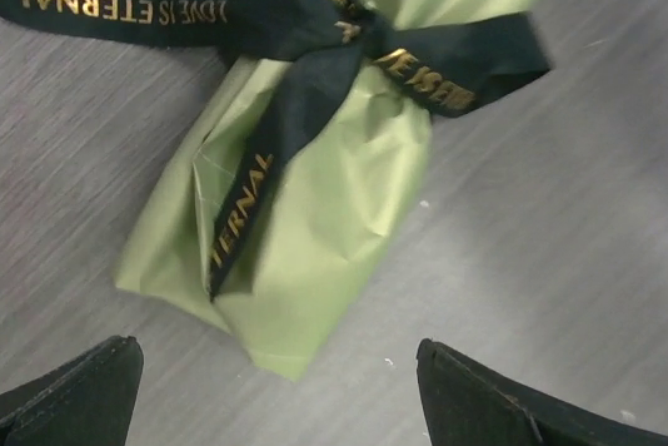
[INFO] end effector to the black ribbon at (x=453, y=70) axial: 4.6 in
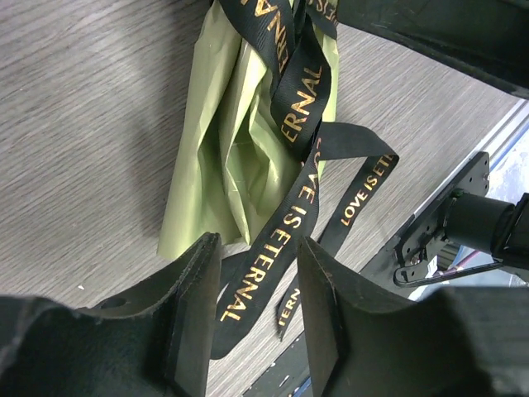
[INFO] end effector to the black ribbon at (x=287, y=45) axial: 2.4 in
